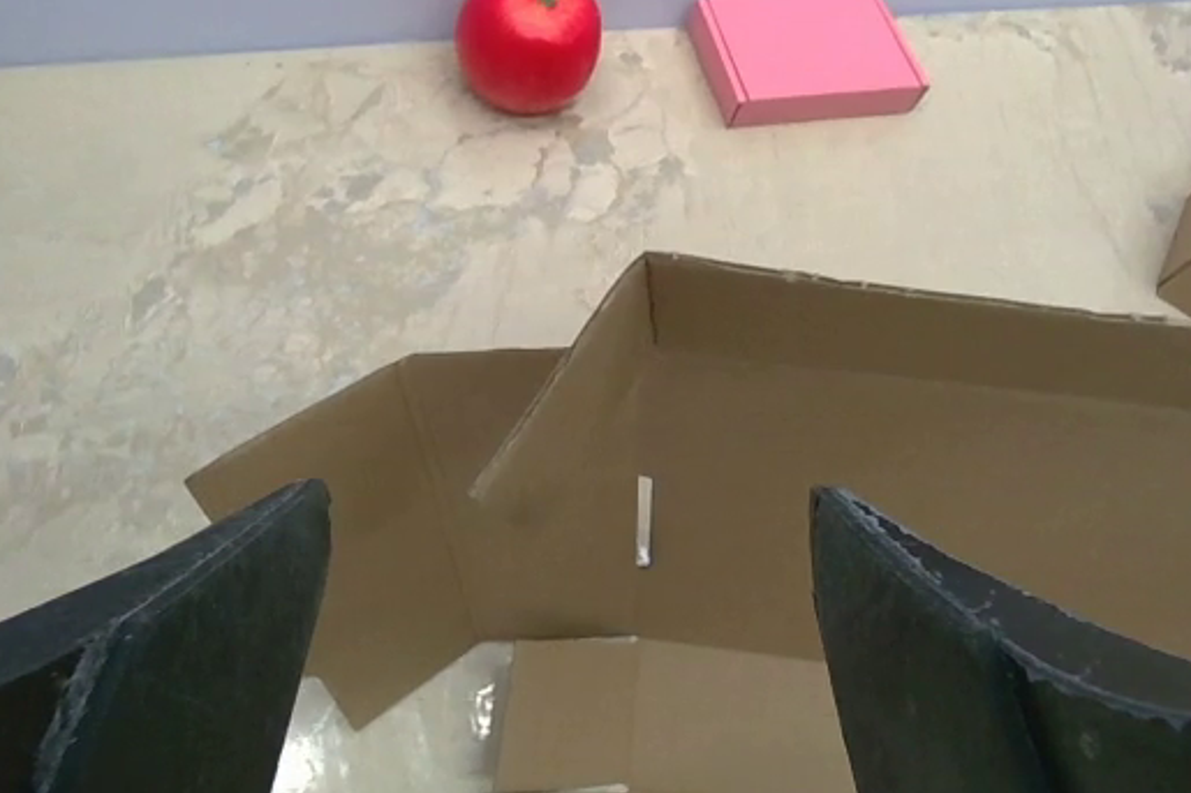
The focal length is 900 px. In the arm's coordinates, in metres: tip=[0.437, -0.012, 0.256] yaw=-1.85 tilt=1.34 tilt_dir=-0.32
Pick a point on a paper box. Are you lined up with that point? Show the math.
Paper box: pixel (782, 58)
Where the gripper would land, going straight down: (476, 700)
Offset right in the picture ≈ 0.151 m
Offset up in the picture ≈ 0.354 m
Picture right, in the arm's axes = (cos(yaw), sin(yaw)) = (cos(-1.85), sin(-1.85)) = (-0.276, -0.961)
Picture up, in the arm's axes = (-sin(yaw), cos(yaw)) = (0.961, -0.276)
Move = offset right · picture right + offset up · picture up = 0.151 · (-0.276, -0.961) + 0.354 · (0.961, -0.276) = (0.299, -0.243) m
Goal = tip + move = (0.437, -0.012) + (0.299, -0.243) = (0.736, -0.255) m
Length of the move = √(0.299² + (-0.243)²) = 0.385 m
Lined up (within 0.02 m)? 0.385 ≥ 0.02, so no
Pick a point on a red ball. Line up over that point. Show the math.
Red ball: pixel (533, 15)
Where the gripper would land, going straight down: (476, 700)
Offset right in the picture ≈ 0.001 m
Offset up in the picture ≈ 0.311 m
Picture right, in the arm's axes = (cos(yaw), sin(yaw)) = (cos(-1.85), sin(-1.85)) = (-0.276, -0.961)
Picture up, in the arm's axes = (-sin(yaw), cos(yaw)) = (0.961, -0.276)
Move = offset right · picture right + offset up · picture up = 0.001 · (-0.276, -0.961) + 0.311 · (0.961, -0.276) = (0.299, -0.087) m
Goal = tip + move = (0.437, -0.012) + (0.299, -0.087) = (0.736, -0.099) m
Length of the move = √(0.299² + (-0.087)²) = 0.311 m
Lined up before the move (within 0.02 m)? 0.311 ≥ 0.02, so no
